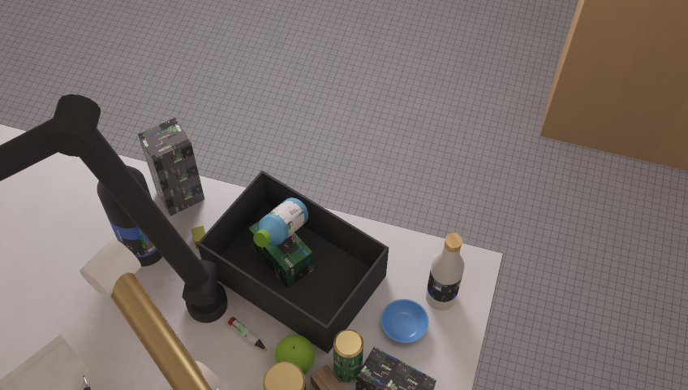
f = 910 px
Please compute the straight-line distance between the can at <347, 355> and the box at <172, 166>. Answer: approx. 0.50m
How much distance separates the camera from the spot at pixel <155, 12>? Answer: approx. 3.14m
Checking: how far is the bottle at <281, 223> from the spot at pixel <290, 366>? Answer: approx. 0.26m
